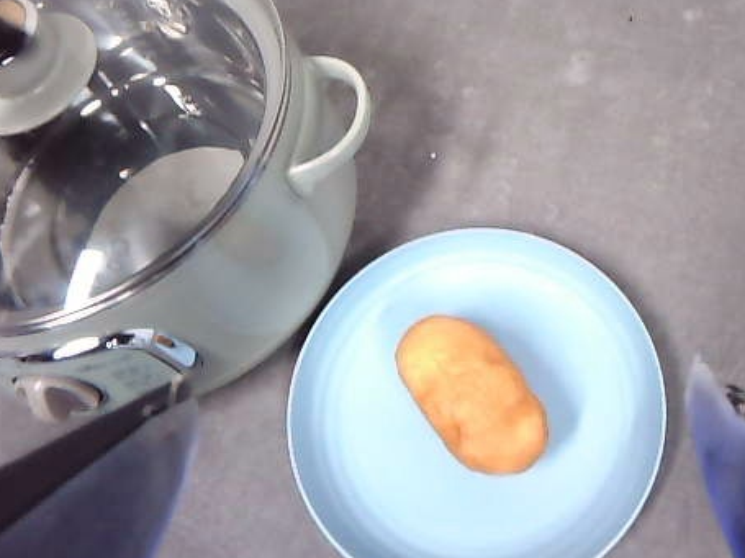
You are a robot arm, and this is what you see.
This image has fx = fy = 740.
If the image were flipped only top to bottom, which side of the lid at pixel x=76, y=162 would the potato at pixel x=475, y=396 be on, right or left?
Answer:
Right.
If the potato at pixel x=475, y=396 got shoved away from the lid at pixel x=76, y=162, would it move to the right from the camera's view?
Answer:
Yes.
